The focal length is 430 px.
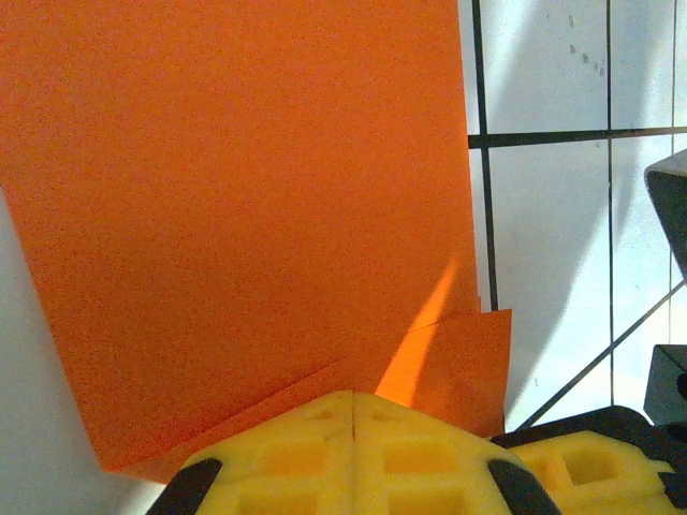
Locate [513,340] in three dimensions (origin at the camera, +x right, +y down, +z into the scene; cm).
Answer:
(5.8, 2.7, 14.3)

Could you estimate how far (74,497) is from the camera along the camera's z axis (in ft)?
0.206

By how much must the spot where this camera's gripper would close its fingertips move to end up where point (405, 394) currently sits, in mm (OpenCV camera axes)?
(15, 0, 13)

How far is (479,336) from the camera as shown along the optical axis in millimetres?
124

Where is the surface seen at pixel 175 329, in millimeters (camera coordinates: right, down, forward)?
(-27, 11, 69)

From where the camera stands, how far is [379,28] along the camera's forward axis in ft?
0.310

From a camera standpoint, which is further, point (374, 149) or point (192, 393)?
point (374, 149)

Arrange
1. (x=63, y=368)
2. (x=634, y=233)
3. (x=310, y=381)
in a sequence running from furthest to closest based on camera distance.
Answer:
(x=634, y=233), (x=310, y=381), (x=63, y=368)

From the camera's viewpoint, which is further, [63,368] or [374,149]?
[374,149]

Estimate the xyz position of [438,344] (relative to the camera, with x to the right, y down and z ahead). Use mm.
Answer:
(26, 23, 113)

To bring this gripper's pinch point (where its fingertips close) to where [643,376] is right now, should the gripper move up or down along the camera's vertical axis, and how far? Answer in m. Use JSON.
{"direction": "down", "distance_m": 0.032}

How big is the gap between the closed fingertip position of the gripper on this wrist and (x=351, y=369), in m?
0.010

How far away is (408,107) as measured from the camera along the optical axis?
102 millimetres

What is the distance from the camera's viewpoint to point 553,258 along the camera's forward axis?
15.7cm

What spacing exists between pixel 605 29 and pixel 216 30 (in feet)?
0.584

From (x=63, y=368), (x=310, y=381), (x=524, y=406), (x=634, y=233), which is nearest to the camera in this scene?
(x=63, y=368)

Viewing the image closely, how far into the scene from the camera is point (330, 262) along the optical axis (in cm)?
8.9

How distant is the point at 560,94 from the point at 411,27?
0.082m

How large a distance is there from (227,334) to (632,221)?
21.9 cm

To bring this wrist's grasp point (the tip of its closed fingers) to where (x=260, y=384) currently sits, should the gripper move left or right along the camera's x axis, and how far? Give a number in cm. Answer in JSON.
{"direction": "left", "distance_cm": 1.7}

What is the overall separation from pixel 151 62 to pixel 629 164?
8.62 inches

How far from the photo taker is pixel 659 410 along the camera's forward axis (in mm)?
121

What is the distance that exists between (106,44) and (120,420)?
0.056 m

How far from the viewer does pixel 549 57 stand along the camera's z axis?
0.146 m

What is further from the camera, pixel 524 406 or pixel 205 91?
pixel 524 406

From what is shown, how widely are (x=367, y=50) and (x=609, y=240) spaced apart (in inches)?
6.21

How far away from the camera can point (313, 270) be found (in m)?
0.086
